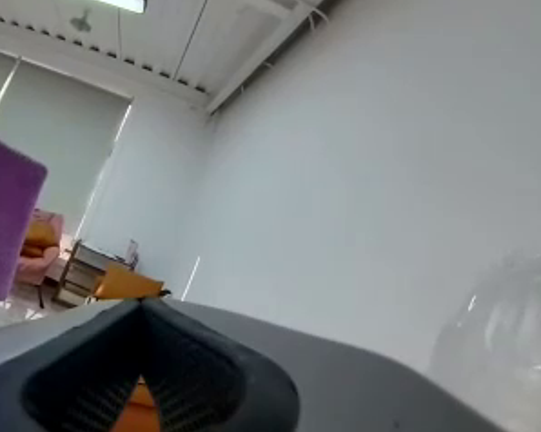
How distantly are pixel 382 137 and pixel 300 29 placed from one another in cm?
136.0

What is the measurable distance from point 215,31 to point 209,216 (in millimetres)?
1602

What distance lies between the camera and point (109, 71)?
8.276 ft

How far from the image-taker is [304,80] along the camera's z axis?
63.11 inches

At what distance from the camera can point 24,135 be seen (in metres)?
2.231

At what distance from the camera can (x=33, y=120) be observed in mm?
2279

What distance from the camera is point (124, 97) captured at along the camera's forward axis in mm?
2844

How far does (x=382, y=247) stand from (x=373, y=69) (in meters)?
0.700

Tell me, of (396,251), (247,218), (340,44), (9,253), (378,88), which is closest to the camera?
(9,253)

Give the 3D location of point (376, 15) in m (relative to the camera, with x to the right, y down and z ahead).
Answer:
(0.548, -0.838, 1.096)

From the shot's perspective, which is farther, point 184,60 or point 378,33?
point 184,60

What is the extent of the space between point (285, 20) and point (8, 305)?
3.110m

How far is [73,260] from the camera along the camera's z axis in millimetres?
2421

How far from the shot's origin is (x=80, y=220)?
2598 mm

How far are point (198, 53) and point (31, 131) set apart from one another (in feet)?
7.421

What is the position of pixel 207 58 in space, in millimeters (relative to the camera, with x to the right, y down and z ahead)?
(-525, -1554, 2412)

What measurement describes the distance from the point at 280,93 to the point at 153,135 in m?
1.780

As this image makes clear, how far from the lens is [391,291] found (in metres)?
0.780

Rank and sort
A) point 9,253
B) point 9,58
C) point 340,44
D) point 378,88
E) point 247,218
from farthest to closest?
1. point 9,58
2. point 247,218
3. point 340,44
4. point 378,88
5. point 9,253

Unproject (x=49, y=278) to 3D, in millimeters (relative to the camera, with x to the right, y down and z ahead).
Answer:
(-2360, 841, 2401)

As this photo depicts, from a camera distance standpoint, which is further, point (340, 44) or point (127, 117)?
point (127, 117)

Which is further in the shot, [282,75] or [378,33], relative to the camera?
[282,75]

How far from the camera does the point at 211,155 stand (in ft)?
9.703
